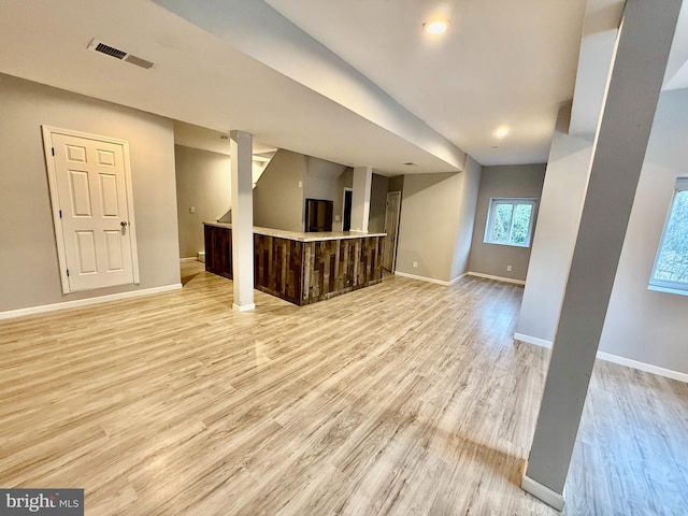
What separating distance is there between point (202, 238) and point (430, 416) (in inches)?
260

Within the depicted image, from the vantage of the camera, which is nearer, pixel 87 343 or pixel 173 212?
pixel 87 343

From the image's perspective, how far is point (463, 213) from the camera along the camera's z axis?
5.71 meters

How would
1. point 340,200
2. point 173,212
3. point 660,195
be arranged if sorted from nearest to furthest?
1. point 660,195
2. point 173,212
3. point 340,200

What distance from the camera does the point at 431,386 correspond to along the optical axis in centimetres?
231

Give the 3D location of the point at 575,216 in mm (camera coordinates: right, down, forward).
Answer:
(2562, -458, 2994)

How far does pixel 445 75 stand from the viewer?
2.35m

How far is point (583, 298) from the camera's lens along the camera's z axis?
1.26m

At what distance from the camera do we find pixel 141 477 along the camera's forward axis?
1414 millimetres

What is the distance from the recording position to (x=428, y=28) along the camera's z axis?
1771 millimetres

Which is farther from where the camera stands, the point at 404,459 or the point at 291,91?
the point at 291,91

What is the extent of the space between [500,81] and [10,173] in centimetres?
499

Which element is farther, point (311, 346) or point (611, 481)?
point (311, 346)

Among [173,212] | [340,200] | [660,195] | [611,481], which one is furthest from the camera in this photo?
[340,200]

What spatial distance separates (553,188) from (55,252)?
5.84 m

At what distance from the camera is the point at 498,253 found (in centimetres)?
645

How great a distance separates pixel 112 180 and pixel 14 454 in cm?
319

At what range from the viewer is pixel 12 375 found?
2125 millimetres

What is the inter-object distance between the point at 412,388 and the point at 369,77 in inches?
110

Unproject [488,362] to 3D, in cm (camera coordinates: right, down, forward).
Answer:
(147, 107, 276)

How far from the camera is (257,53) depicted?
169 cm

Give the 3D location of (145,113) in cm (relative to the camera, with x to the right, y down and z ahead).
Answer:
(-276, -202, 377)

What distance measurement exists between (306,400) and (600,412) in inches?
91.2
